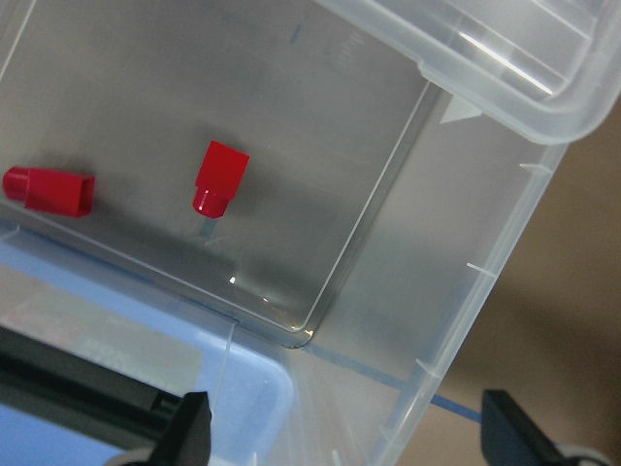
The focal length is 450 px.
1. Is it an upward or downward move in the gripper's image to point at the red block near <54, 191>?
up
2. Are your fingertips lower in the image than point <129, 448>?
no
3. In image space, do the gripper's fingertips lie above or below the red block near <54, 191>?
below
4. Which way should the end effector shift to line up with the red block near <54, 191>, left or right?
left
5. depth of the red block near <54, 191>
33.0 cm
